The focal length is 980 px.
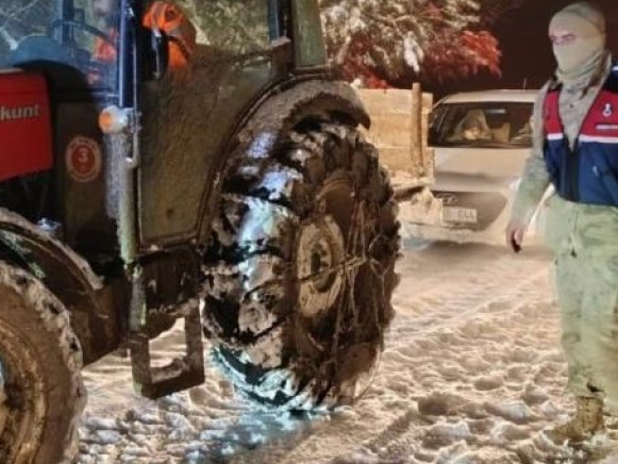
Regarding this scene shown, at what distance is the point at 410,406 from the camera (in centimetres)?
472

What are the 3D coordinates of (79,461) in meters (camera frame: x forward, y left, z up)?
(4.01, 0.95, -0.94)

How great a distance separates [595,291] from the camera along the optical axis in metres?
4.04

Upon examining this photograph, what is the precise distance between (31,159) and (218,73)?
39.1 inches

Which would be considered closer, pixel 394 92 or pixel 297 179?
pixel 297 179

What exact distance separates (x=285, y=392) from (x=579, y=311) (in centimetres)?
131

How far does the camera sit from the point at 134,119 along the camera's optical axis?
3763 millimetres

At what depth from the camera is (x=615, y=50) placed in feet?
93.1

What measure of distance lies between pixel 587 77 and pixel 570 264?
78 cm

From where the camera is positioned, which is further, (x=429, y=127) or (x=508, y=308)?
(x=429, y=127)

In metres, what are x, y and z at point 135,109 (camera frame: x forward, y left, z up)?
(3.78, 0.68, 0.48)

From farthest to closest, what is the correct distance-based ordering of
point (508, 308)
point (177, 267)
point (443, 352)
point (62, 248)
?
1. point (508, 308)
2. point (443, 352)
3. point (177, 267)
4. point (62, 248)

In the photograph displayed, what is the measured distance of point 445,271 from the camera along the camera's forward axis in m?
8.24

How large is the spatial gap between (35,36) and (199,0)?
2.48 feet

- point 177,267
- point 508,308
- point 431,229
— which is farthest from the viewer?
point 431,229

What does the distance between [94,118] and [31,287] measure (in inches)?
37.3

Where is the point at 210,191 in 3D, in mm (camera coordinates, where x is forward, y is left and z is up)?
(4324, 440, 182)

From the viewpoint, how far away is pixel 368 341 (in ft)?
16.3

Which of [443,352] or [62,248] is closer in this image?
[62,248]

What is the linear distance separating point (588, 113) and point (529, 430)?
4.73ft

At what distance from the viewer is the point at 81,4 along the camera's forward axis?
3.93 meters

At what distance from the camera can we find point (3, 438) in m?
3.26

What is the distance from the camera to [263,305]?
4138 millimetres
